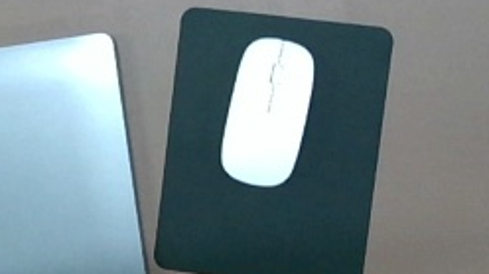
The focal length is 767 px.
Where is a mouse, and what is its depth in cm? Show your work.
Position in the image: (265, 111)
Endpoints: (252, 183), (284, 41)
Size in the image = sqrt((284 - 252)^2 + (183 - 41)^2) = 146 px
True size ≈ 11.2 cm
Depth = focal length * true size / size in the image = 767 * 11.2 / 146 = 58.8 cm
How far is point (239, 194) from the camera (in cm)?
59.4
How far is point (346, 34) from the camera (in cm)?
57.9
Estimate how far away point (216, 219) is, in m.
0.597
